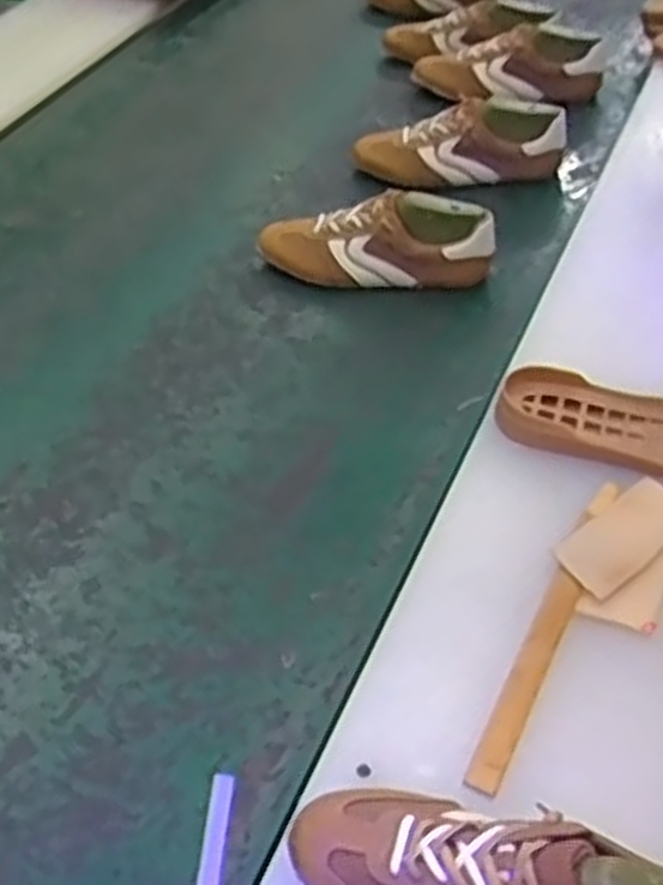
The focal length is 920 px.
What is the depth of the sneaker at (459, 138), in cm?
122.5
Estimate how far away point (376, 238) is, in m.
1.051
